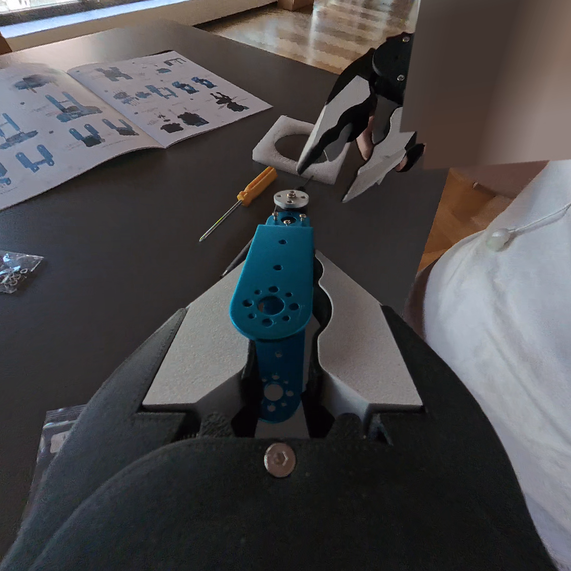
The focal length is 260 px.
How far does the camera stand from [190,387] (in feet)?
0.225

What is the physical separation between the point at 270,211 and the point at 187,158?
0.145m

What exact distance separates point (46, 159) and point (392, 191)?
0.427 metres

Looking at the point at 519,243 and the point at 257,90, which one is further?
the point at 257,90

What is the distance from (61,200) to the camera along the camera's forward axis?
0.279 meters

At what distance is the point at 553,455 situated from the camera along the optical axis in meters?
0.181

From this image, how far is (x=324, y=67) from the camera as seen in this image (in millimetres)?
3348

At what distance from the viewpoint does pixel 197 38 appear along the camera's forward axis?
58.0 cm

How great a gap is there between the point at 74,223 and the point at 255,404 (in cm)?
28.3

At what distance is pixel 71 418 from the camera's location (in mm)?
176

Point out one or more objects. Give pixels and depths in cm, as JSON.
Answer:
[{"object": "silver round horn", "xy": [290, 199], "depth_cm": 14.3}, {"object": "white shirt", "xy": [514, 304], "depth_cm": 20.0}, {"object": "orange-handled screwdriver", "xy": [246, 197], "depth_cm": 29.2}, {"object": "blue metal bracket", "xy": [273, 304], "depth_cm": 8.4}, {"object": "open booklet", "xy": [96, 110], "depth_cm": 35.6}]

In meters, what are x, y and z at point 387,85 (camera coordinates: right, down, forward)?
(0.092, -0.180, 0.228)

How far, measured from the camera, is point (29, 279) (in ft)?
0.746

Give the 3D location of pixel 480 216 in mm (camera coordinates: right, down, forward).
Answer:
(1543, -555, 2023)

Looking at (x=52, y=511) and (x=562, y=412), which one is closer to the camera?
(x=52, y=511)

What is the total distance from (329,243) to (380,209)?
95 millimetres

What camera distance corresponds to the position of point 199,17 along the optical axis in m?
3.571

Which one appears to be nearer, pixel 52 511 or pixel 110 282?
pixel 52 511
